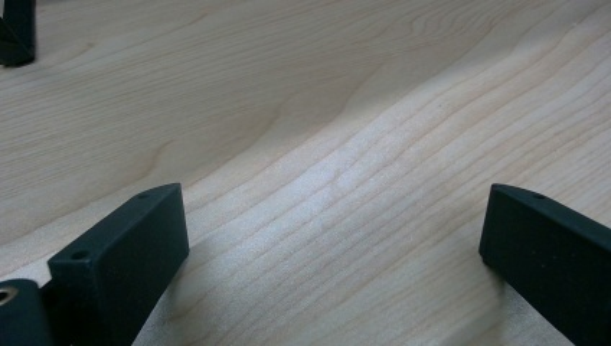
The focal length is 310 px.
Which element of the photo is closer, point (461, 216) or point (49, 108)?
point (461, 216)

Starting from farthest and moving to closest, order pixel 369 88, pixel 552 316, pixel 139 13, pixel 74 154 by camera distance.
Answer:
pixel 139 13
pixel 369 88
pixel 74 154
pixel 552 316

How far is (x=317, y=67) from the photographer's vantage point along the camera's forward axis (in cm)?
20.0

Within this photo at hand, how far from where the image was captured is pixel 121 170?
0.148 m

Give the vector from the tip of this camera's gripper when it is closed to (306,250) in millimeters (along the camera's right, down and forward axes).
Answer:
(-9, 23, 12)

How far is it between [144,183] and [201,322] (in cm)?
6.9

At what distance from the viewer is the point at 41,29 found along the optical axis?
8.77 inches

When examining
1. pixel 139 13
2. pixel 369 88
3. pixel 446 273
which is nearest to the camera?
pixel 446 273

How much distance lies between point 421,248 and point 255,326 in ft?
0.232

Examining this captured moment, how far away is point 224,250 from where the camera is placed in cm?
12.5

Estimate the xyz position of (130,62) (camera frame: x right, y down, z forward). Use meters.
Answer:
(-0.113, -0.071, 0.200)

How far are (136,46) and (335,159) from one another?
0.163 metres

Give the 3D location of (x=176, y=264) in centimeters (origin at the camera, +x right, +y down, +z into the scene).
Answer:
(-3.7, 2.6, 9.0)

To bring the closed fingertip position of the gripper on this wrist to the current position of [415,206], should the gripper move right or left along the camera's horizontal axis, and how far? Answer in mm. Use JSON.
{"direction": "right", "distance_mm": 39}

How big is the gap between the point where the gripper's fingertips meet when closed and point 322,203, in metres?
0.026

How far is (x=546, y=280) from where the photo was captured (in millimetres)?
76

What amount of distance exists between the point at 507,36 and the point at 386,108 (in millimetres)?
129

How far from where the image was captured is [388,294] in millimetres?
116

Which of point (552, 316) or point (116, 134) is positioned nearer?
point (552, 316)

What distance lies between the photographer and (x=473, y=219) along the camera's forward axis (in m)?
0.135

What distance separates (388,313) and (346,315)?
0.015 metres

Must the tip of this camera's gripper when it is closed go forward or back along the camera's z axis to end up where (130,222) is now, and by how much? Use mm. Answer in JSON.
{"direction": "back", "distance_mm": 43}

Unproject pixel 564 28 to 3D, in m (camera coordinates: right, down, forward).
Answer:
(0.194, -0.109, 0.234)

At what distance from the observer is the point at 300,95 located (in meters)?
0.182

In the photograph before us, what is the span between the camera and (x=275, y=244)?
0.417ft

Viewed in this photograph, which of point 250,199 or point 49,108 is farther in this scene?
point 49,108

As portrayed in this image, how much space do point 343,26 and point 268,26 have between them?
0.055m
